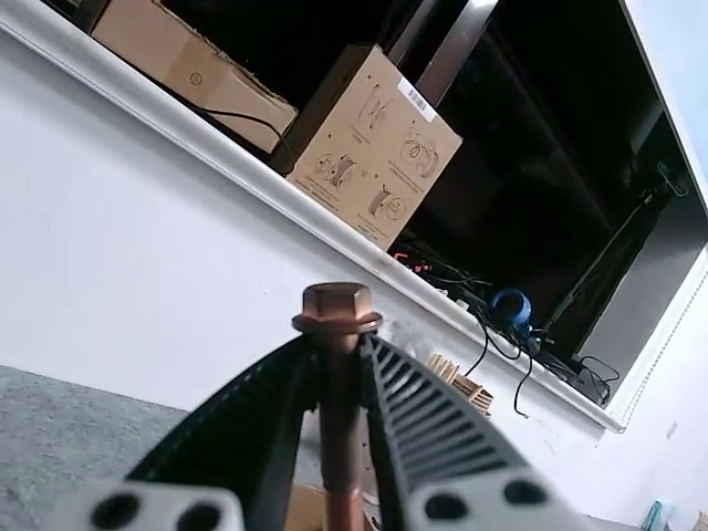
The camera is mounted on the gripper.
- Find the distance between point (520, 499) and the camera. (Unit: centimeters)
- Its depth is about 7.5cm.
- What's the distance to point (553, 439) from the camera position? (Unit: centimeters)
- Roughly 111.9cm.
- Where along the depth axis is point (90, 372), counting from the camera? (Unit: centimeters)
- I'd say 46.7cm.
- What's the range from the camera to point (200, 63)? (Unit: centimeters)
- Depth: 43.2cm.
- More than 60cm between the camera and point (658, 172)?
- yes
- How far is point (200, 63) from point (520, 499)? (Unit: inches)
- Just about 17.4in.
